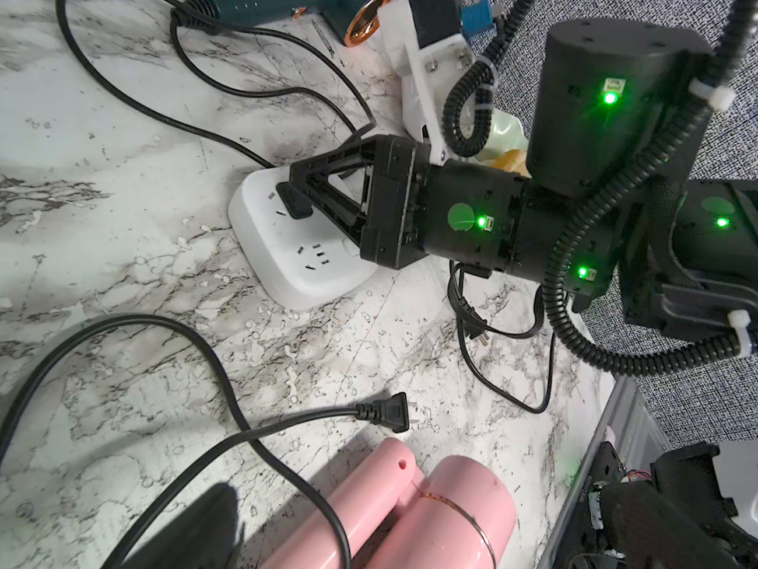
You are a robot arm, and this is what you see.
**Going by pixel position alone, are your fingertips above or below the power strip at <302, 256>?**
Below.

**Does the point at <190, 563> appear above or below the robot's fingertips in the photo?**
Below.

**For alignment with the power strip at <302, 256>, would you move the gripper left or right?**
Left.

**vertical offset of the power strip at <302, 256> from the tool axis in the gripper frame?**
2.1 cm down.

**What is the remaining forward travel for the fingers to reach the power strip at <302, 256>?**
About 18.5 cm.

